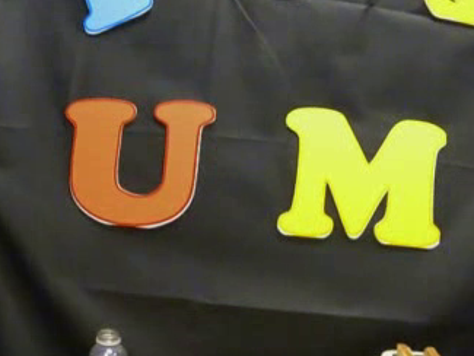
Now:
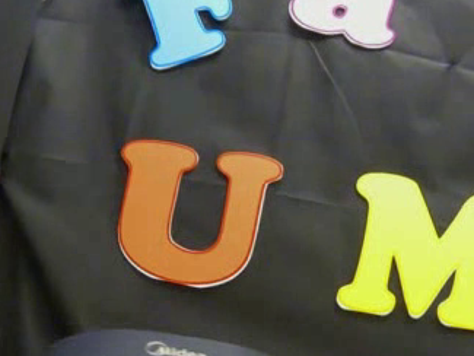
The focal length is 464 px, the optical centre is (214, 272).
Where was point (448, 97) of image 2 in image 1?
[368, 34]
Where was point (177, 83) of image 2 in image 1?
[111, 45]
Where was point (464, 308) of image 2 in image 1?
[400, 226]
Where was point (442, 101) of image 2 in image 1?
[363, 39]
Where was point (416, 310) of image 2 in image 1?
[353, 230]
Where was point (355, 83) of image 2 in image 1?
[277, 29]
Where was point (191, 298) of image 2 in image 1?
[143, 238]
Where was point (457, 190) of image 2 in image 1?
[383, 118]
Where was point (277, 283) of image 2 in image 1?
[220, 216]
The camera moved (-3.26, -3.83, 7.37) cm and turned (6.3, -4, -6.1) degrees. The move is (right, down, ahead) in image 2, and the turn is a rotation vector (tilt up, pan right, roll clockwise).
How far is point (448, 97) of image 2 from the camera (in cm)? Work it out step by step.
Same point in image 1: (368, 34)
Lens distortion: too large to triangulate
Depth ~ 79.5 cm
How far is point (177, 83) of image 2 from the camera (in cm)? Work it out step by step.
Same point in image 1: (111, 45)
Lens distortion: too large to triangulate
Depth ~ 90.2 cm
